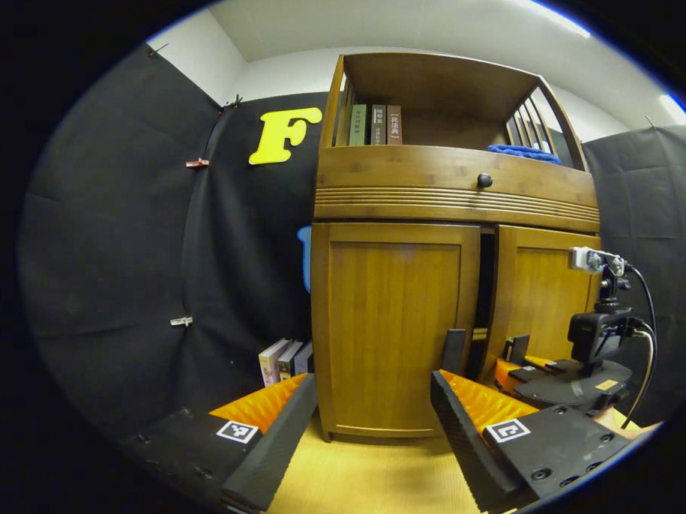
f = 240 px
deeper object, the point at (279, 175) vs the dark knob near (484, 180) - the point at (279, 175)
farther one between the point at (291, 202) and the blue cloth near (523, 152) - the point at (291, 202)
the point at (541, 159) depth from viewpoint - 35.6 centimetres
the point at (290, 391) camera distance - 11.9 centimetres
the point at (242, 182) z-depth - 88.7 centimetres
range the point at (552, 240) to the dark knob near (484, 180) - 18.0 centimetres
straight-line distance the blue cloth near (523, 152) to the point at (242, 182) - 96.7 centimetres
